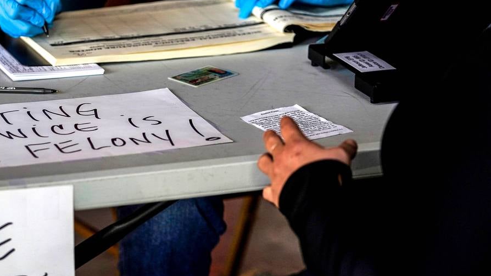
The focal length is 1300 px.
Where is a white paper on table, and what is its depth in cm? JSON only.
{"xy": [71, 128], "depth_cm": 132.4}
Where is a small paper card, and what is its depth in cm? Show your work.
Pixel: (300, 118)
Edge pixels: (241, 117), (351, 130)
Size in pixels = √((351 - 241)² + (130 - 117)²) = 111 px
Real size ≈ 11.7 cm
Depth = focal length · real size / size in pixels = 1300 · 11.7 / 111 = 137.0 cm
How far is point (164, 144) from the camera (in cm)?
129.6
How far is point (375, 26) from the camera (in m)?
1.501
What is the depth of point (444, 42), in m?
1.546
